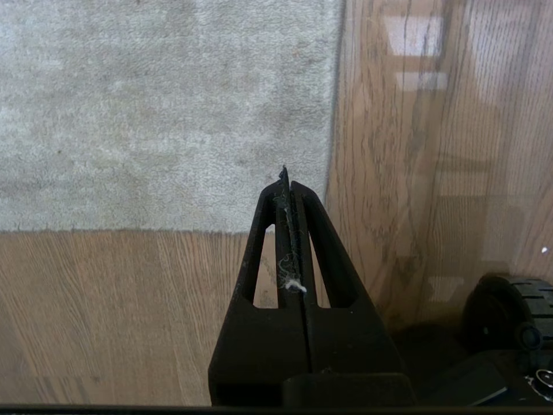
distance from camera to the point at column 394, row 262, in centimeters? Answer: 53.8 cm.
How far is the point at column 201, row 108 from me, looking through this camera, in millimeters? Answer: Roughly 432 mm.
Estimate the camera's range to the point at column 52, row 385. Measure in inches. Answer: 24.9 in, roughly.
